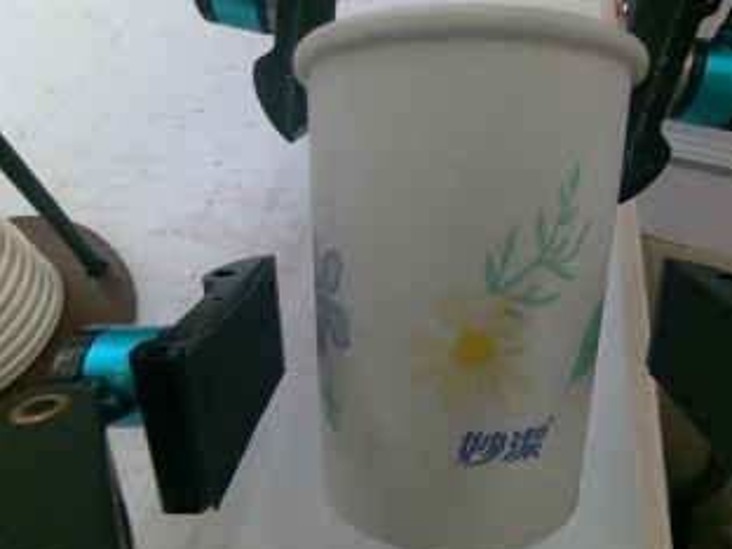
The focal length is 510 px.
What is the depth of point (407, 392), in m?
0.082
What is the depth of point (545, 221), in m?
0.065
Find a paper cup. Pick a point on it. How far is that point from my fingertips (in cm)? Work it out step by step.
Where the fingertips would meet: pixel (463, 314), depth ≈ 11.4 cm
Paper cup: pixel (470, 97), depth ≈ 5.9 cm
Forward = object depth − fingertip depth = 5.9 − 11.4 = -5.5 cm
Right of the fingertips ≈ -0.4 cm
Down from the fingertips ≈ -2.9 cm
Distance = √(forward² + right² + down²) = √((-5.5)² + (-0.4)² + (-2.9)²) = 6.2 cm
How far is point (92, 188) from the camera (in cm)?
24.3
